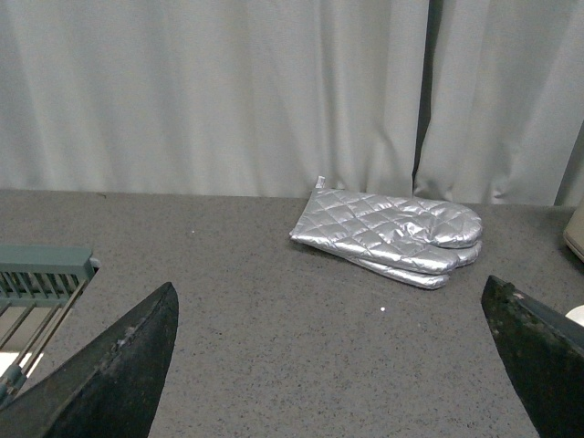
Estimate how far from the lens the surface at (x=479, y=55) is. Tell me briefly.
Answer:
The estimated depth of the surface at (x=479, y=55) from the camera is 51.1 cm.
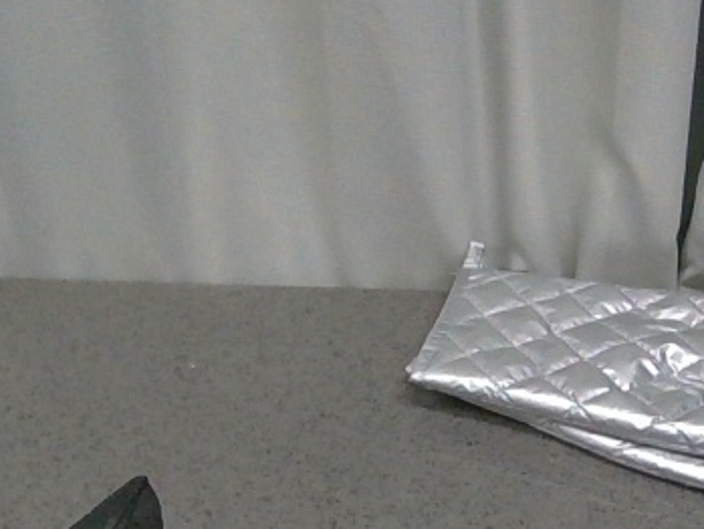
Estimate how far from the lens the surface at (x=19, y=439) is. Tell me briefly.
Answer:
The estimated depth of the surface at (x=19, y=439) from the camera is 51.3 cm.
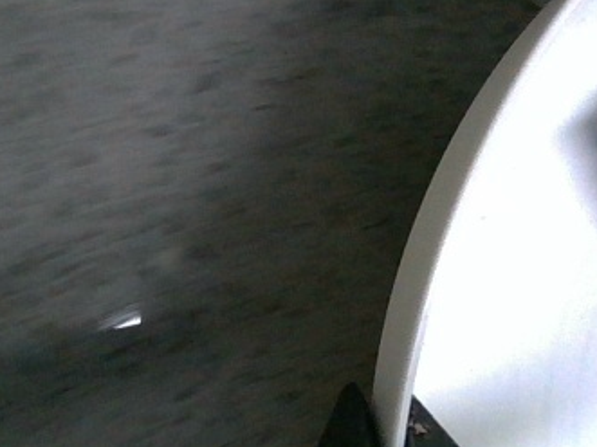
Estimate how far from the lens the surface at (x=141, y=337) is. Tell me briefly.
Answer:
The estimated depth of the surface at (x=141, y=337) from the camera is 11.7 cm.
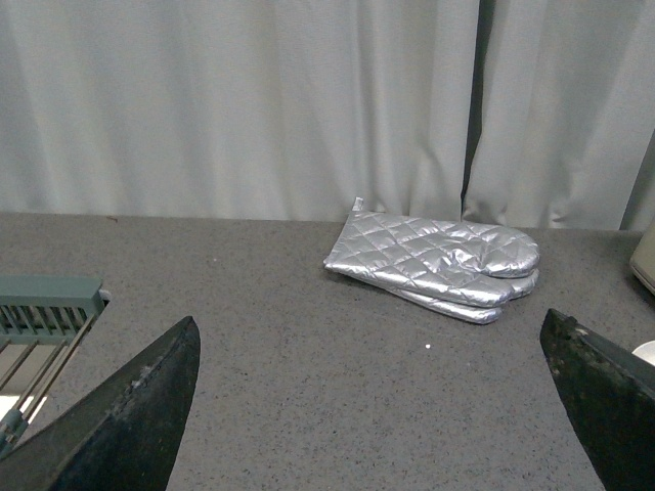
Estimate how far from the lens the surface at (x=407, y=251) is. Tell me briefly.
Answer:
The estimated depth of the surface at (x=407, y=251) from the camera is 53.4 cm.
